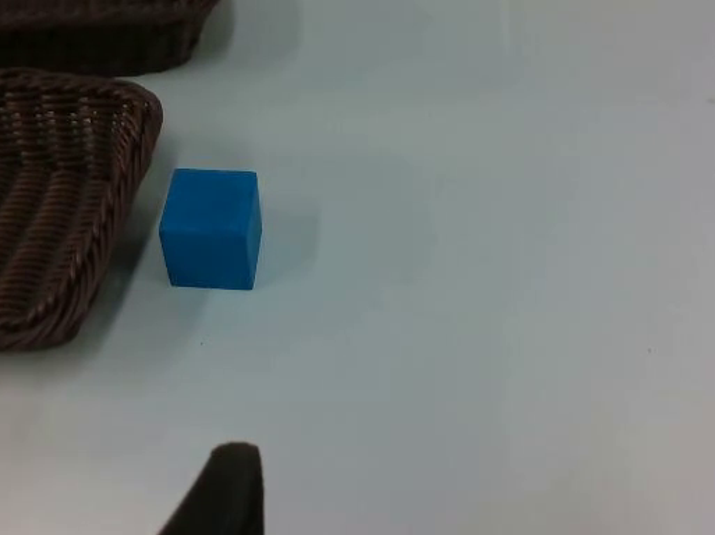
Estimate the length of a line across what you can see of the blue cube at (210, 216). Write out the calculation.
Actual size ≈ 6.8 cm
Endpoints: (208, 288), (212, 171)
Size in the image = √((212 - 208)² + (288 - 171)²) = 117 px
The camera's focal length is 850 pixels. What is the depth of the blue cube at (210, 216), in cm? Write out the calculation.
Distance = focal length × actual size / size in the image = 850 × 6.8 / 117 = 49.4 cm
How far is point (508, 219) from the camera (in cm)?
52.1
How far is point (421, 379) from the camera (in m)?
0.451
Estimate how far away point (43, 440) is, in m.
0.438
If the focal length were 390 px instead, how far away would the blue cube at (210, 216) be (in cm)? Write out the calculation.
Distance = focal length × actual size / size in the image = 390 × 6.8 / 117 = 22.7 cm
